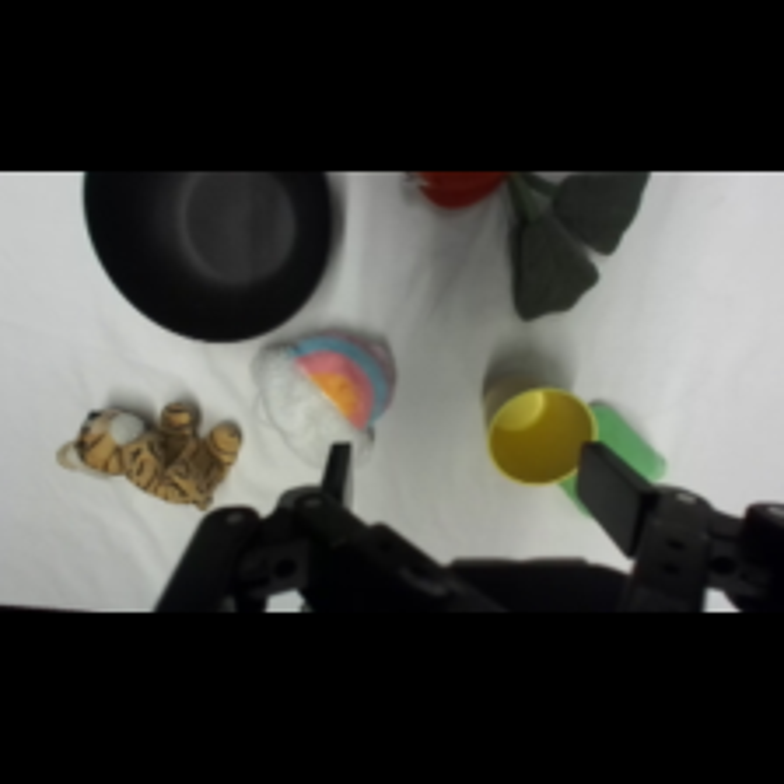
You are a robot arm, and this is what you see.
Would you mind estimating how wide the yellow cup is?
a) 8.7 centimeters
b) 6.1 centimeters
a
